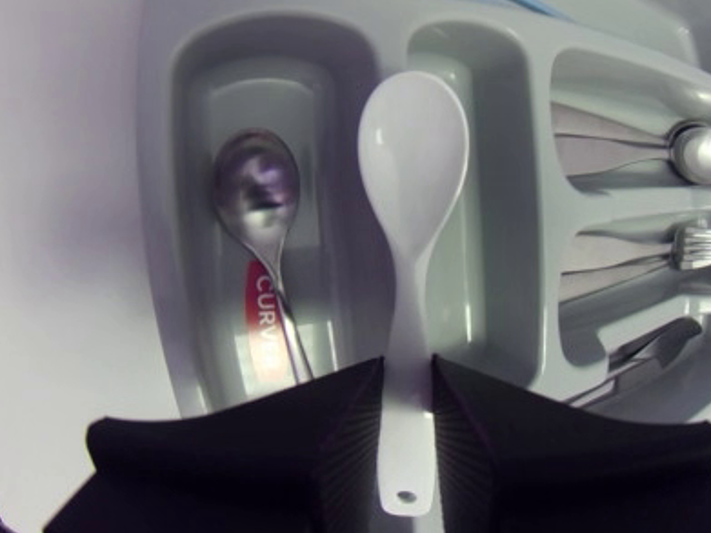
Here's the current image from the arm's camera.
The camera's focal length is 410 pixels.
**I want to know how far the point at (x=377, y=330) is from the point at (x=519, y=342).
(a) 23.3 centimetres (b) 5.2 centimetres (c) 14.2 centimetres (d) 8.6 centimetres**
(b) 5.2 centimetres

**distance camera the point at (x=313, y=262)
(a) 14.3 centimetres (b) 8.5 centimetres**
(a) 14.3 centimetres

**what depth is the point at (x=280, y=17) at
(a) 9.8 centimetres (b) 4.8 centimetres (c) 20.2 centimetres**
(a) 9.8 centimetres

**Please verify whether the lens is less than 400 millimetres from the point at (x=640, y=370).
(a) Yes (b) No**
(a) Yes

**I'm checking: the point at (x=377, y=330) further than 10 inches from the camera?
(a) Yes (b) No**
(b) No

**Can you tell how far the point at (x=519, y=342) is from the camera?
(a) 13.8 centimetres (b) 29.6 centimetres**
(a) 13.8 centimetres

